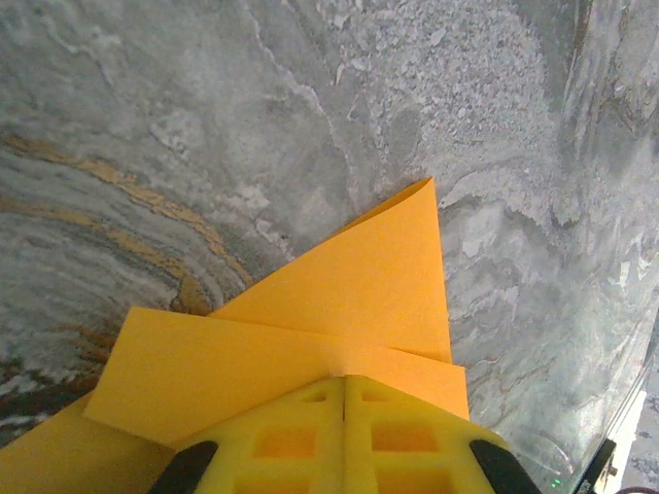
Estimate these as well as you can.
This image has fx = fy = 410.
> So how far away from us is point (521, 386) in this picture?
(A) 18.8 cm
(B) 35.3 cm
A
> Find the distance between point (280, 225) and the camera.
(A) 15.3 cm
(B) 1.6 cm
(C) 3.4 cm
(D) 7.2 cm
D
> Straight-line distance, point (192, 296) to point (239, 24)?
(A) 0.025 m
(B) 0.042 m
B
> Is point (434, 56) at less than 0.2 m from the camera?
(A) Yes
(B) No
A
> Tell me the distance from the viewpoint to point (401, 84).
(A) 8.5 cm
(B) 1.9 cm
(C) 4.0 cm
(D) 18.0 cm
A
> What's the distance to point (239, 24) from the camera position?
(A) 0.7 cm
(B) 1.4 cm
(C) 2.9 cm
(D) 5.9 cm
D
